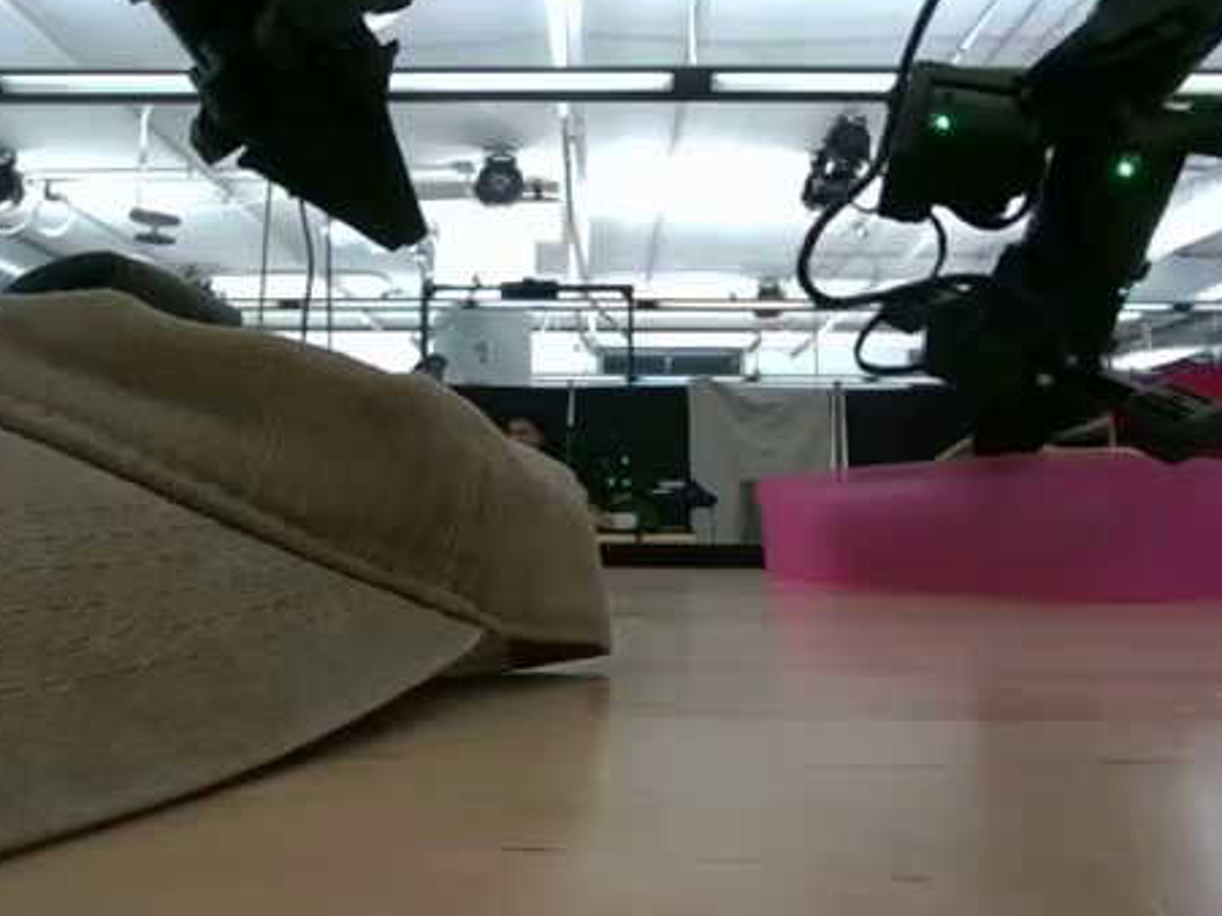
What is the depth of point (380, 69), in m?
0.35
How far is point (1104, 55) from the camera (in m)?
0.40
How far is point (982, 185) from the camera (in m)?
0.42
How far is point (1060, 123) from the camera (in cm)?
41.2
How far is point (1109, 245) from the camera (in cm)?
41.8
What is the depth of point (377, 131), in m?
0.36
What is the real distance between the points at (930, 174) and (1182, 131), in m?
0.10
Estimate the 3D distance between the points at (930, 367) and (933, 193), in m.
0.09
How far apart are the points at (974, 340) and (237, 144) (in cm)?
37.1
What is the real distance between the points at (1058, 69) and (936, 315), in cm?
12.2
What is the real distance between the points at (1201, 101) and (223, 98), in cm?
44.7
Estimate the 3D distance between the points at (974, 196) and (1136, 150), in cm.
6.8
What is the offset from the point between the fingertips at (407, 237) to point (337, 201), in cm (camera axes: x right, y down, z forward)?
-3.0, -1.5, -0.4
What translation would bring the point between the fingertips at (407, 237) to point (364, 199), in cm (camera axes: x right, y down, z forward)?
-1.1, -0.8, -3.3
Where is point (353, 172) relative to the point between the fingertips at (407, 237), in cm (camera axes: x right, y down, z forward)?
-1.4, -1.8, -3.9
